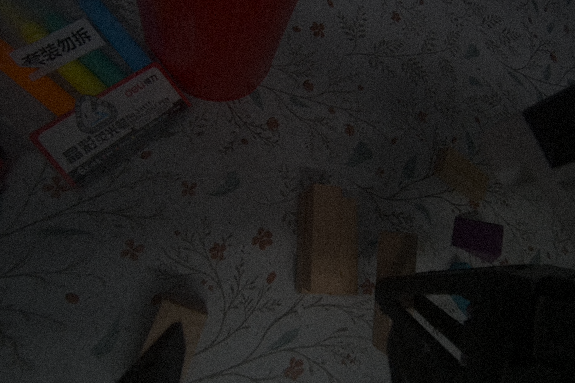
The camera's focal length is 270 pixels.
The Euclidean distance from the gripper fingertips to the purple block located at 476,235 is 0.266 m.
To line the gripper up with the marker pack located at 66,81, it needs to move 0.143 m left.
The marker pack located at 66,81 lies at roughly 0.180 m from the camera.
